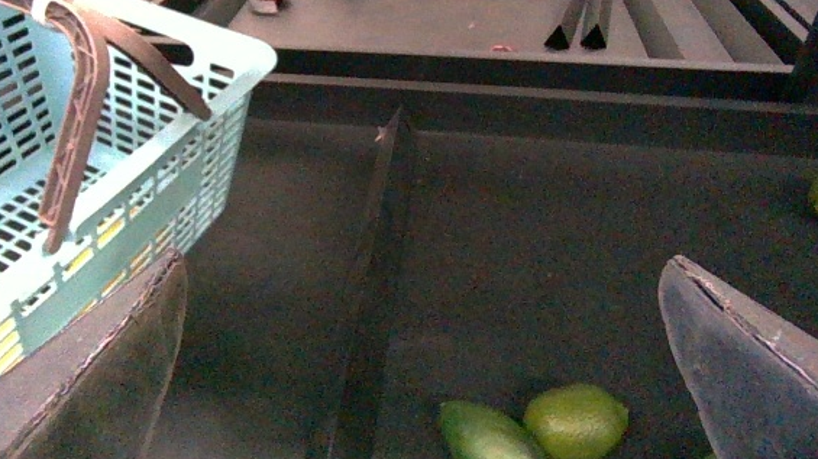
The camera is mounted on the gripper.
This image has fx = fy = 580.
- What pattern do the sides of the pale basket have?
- The sides have a grid of small, roughly rectangular holes.
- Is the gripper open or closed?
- The gripper is open, with its two fingers spread wide apart.
- Could you estimate how far the basket seen at x=174, y=139 is from the fingertips of the gripper, in mm? Tell me briefly.
- roughly 311 mm
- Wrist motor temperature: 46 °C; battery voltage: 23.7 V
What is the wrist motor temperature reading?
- The wrist motor temperature is 46 °C.
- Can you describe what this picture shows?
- A gripper's two fingers reach over a dark divided surface with a green lime-like fruit and a longer green item near the bottom, and a pale perforated basket with a brown handle at the upper left.
